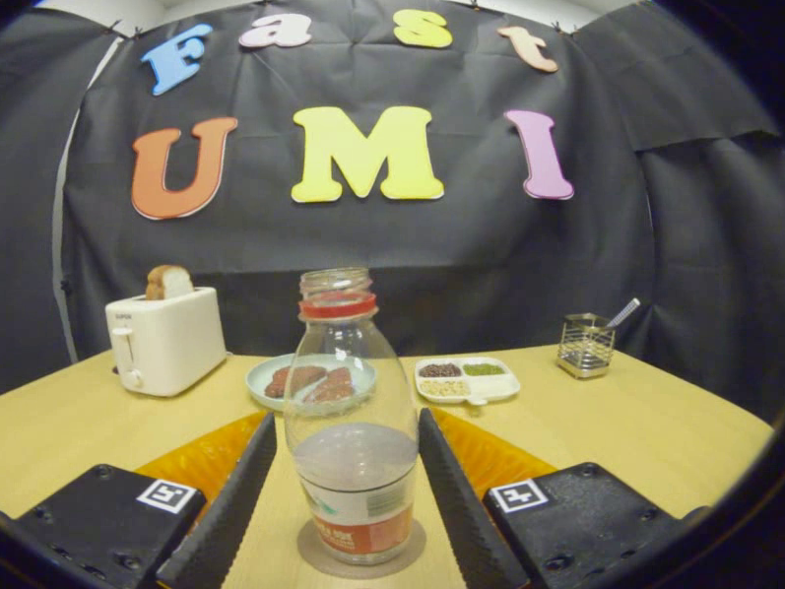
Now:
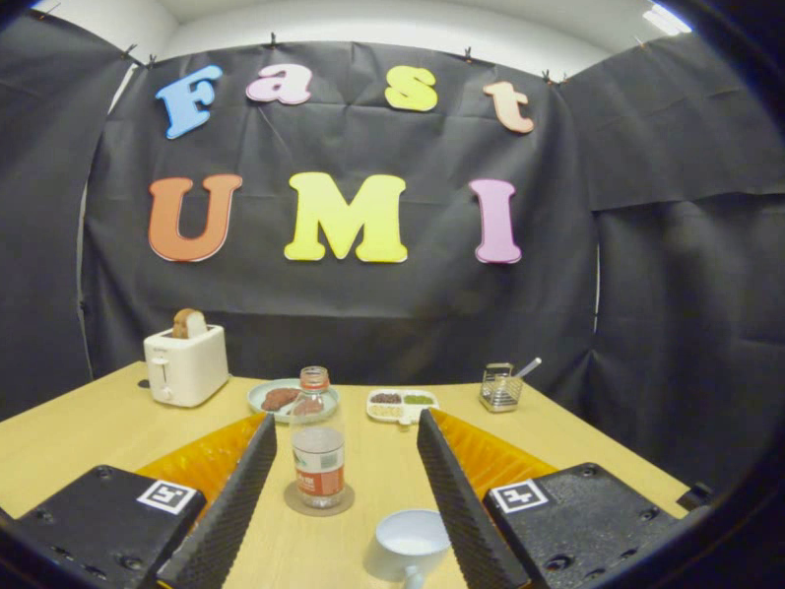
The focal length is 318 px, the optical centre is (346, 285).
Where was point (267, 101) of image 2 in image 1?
[263, 46]
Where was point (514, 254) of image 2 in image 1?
[566, 190]
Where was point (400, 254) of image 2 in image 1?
[435, 189]
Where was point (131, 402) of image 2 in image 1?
[95, 393]
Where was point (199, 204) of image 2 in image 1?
[188, 152]
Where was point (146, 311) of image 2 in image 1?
[129, 282]
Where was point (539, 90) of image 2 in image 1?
[553, 38]
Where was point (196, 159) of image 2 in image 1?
[185, 109]
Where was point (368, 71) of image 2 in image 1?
[373, 14]
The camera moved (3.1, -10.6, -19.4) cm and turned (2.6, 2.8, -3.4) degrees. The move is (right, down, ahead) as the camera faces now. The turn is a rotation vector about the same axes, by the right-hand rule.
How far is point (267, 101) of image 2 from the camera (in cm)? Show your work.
Match in image 1: (263, 46)
Lens distortion: too large to triangulate
Depth by eye ≈ 89.5 cm
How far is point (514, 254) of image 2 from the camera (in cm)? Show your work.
Match in image 1: (566, 190)
Lens distortion: too large to triangulate
Depth by eye ≈ 88.2 cm
